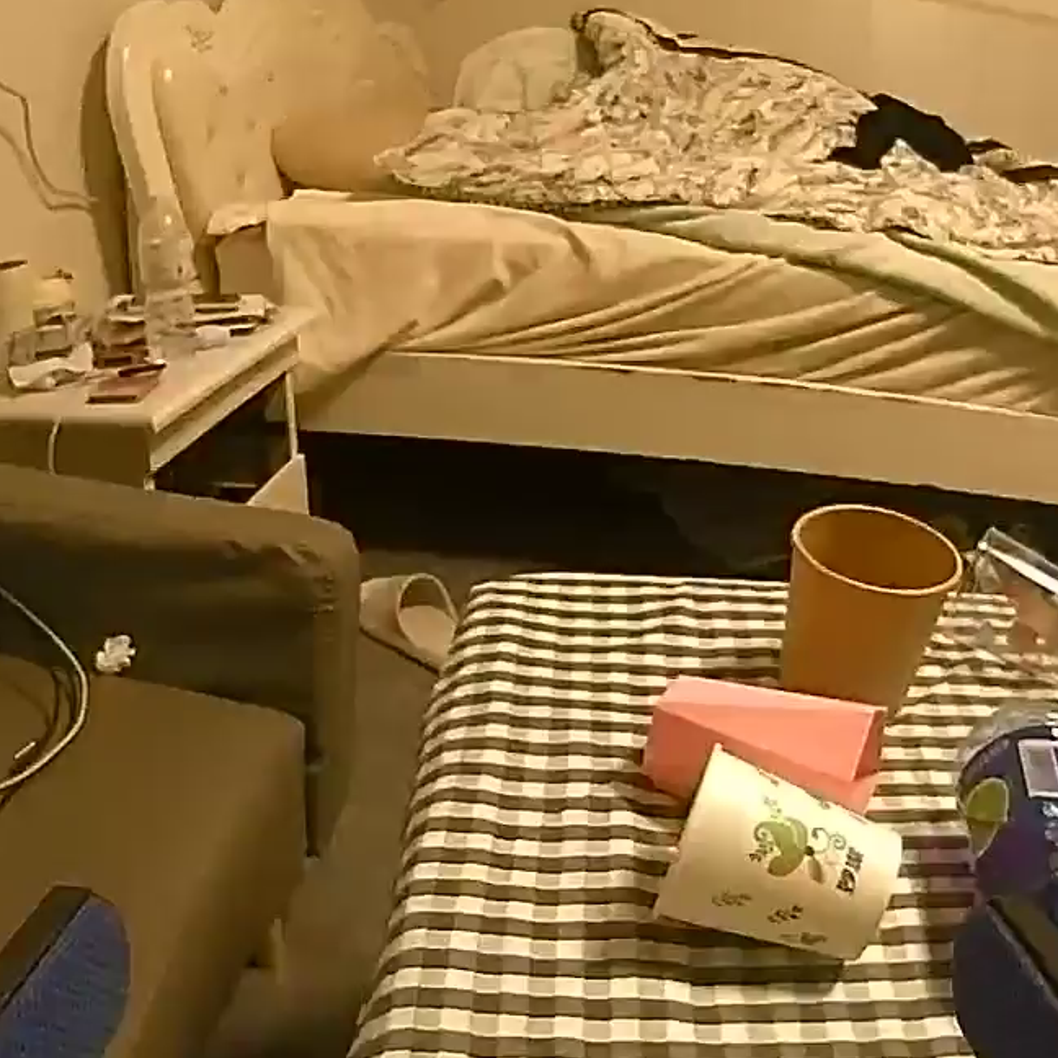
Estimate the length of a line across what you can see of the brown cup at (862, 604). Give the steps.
Real span ≈ 7.5 cm
Edge pixels: (788, 589), (936, 619)
Apparent span = √((936 − 788)² + (619 − 589)²) = 151 px
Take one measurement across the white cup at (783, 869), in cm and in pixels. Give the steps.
Real span ≈ 5.6 cm
Edge pixels: (759, 937), (811, 794)
Apparent span = √((811 − 759)² + (937 − 794)²) = 152 px
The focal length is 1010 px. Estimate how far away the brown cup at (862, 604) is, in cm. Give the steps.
Distance = focal length × real span / apparent span = 1010 × 7.5 / 151 = 50.2 cm
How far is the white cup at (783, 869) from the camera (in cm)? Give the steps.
Distance = focal length × real span / apparent span = 1010 × 5.6 / 152 = 37.2 cm
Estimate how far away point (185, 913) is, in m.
0.651
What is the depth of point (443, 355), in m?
1.481
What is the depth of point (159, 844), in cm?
69.2
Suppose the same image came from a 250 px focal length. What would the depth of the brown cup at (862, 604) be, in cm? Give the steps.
Distance = focal length × real span / apparent span = 250 × 7.5 / 151 = 12.4 cm
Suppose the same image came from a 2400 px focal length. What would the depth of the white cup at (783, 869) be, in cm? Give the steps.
Distance = focal length × real span / apparent span = 2400 × 5.6 / 152 = 88.4 cm
